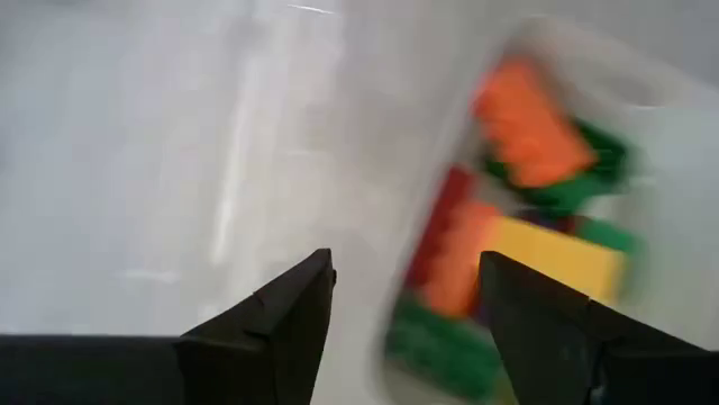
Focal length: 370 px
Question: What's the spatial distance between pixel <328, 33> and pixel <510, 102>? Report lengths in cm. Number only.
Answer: 13.4

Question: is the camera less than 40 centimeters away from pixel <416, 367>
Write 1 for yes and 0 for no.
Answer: 1

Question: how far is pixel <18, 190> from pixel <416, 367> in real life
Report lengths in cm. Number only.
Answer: 25.8

